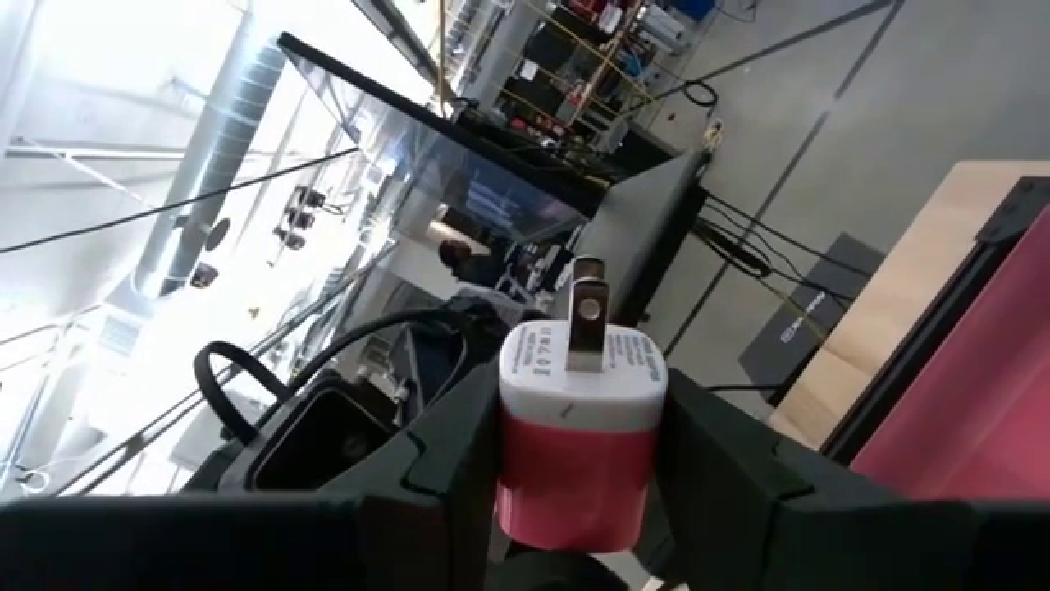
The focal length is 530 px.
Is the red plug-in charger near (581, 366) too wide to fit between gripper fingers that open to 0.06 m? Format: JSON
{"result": false}
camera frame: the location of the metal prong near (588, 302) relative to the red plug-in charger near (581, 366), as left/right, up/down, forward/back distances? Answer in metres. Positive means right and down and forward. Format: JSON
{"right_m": 0.001, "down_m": -0.011, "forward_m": -0.001}
